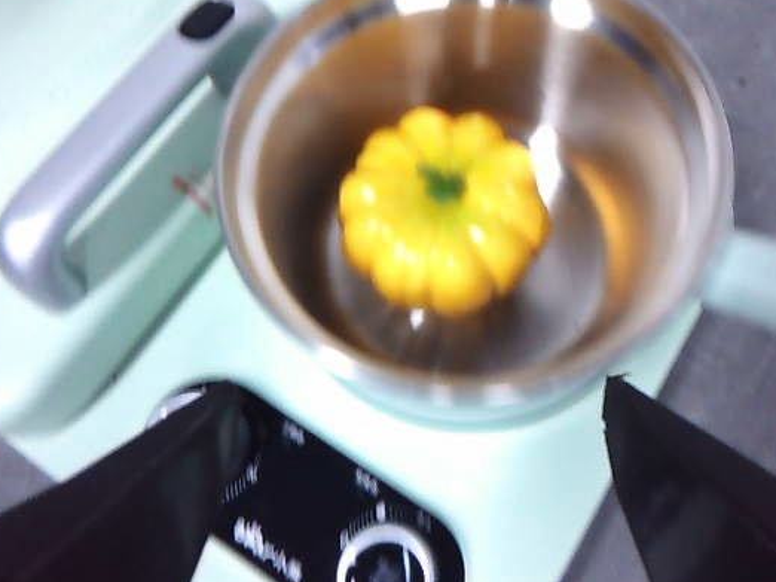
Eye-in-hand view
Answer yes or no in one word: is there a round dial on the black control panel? Yes
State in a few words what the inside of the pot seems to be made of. Shiny metal, likely stainless steel
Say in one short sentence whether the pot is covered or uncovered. The pot is uncovered, with its inside in plain view.
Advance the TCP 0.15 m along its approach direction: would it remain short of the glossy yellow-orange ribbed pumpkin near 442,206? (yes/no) no
